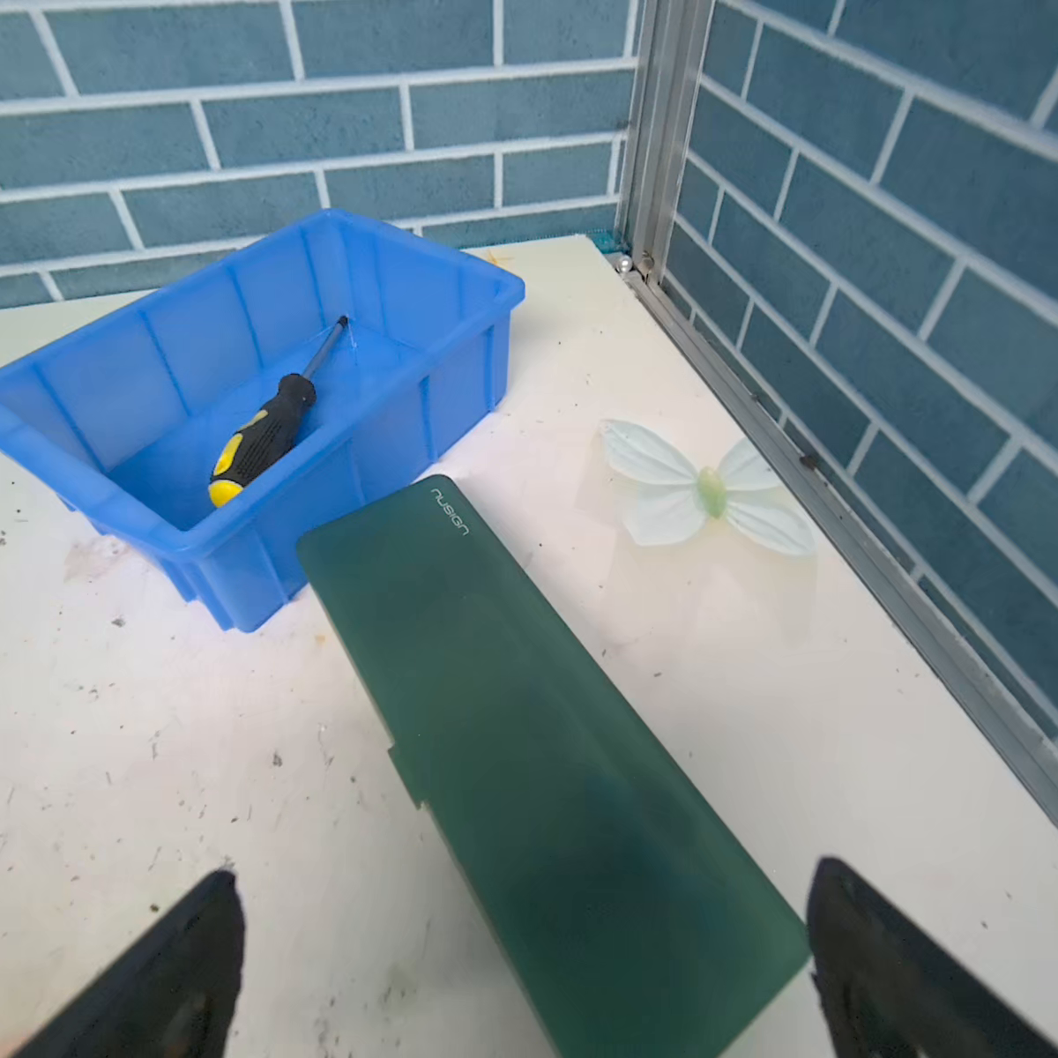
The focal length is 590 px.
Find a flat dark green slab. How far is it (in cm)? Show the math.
Position in the image: (524, 733)
Edges: (447, 846), (629, 703)
Size in the image = √((629 − 447)² + (846 − 703)²) = 231 px
Actual size ≈ 7.3 cm
Depth = focal length × actual size ÷ size in the image = 590 × 7.3 ÷ 231 = 18.6 cm
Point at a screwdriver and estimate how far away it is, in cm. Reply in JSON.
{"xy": [264, 440], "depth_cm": 27.2}
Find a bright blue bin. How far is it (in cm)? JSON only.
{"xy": [241, 558], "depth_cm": 21.7}
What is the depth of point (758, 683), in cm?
23.2
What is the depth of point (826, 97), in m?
0.313
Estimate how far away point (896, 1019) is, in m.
0.070
